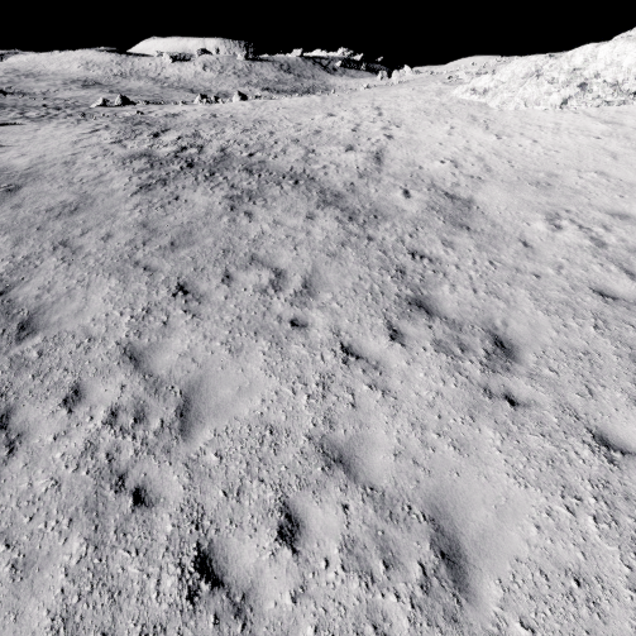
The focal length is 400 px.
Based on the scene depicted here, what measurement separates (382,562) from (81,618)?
11.1 feet

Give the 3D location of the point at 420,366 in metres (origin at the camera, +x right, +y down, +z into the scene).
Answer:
(1.83, 0.86, 7.38)

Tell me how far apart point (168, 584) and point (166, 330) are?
4511 mm

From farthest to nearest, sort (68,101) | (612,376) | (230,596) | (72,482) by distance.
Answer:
(68,101) → (612,376) → (72,482) → (230,596)

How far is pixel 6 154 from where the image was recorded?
57.7 feet

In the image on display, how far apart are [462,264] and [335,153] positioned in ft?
34.9

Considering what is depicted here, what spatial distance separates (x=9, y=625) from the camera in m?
4.16

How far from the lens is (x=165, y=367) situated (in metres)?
7.11

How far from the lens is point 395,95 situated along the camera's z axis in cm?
2997

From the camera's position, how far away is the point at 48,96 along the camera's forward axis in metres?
61.8

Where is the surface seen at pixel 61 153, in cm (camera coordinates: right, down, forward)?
(-1191, -763, 1815)

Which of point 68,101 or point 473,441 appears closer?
point 473,441

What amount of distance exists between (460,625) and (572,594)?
4.40 feet

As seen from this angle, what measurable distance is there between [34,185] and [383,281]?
519 inches

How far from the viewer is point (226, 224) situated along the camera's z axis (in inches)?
469

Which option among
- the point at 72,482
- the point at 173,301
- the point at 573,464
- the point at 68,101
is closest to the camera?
the point at 72,482

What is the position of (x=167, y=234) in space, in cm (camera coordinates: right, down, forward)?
(-423, -235, 1113)

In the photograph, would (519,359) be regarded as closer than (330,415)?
No

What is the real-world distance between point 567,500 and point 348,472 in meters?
2.87

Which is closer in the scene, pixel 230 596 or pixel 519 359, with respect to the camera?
pixel 230 596

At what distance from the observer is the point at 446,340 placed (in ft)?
26.0

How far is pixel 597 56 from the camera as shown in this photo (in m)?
18.1

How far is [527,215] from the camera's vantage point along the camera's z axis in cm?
1207
